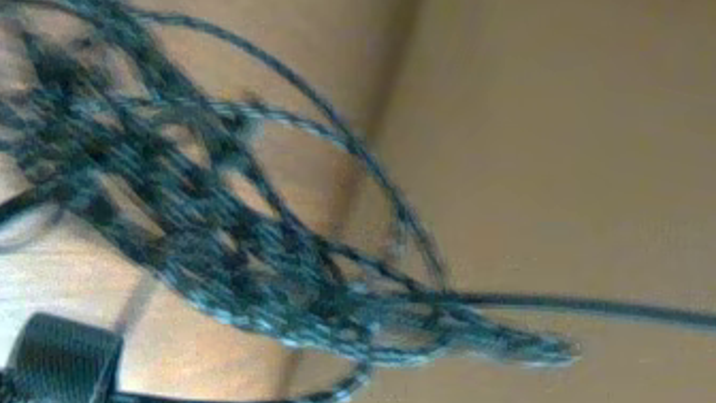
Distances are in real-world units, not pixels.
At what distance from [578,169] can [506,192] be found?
0.099 metres

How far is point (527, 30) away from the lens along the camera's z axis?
0.936m

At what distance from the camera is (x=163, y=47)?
1.390ft

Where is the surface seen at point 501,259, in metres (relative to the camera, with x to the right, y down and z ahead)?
(0.192, 0.077, 0.923)

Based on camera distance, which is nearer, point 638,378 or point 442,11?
point 638,378

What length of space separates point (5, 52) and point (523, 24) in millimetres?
754

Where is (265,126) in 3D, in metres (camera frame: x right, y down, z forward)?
(-0.080, -0.065, 0.604)

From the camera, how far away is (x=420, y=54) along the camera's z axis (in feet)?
3.185

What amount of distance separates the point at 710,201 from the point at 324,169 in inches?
19.21

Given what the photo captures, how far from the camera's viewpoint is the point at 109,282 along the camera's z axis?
45.8cm

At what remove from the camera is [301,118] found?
615 mm

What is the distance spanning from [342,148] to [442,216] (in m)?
0.199

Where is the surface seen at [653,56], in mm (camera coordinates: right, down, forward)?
(385, -189, 893)

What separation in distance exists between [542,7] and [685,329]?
0.459 metres

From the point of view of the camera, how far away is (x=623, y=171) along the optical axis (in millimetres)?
891

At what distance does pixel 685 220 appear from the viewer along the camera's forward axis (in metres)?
0.868

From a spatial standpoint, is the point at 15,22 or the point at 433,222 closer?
the point at 15,22

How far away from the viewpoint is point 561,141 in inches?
35.97

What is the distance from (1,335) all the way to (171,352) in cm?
21.7

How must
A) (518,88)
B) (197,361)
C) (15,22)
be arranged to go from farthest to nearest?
(518,88) → (197,361) → (15,22)

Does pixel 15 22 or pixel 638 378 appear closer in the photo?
pixel 15 22

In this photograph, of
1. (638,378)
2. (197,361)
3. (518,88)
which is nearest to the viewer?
(197,361)

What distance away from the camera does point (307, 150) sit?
0.722m
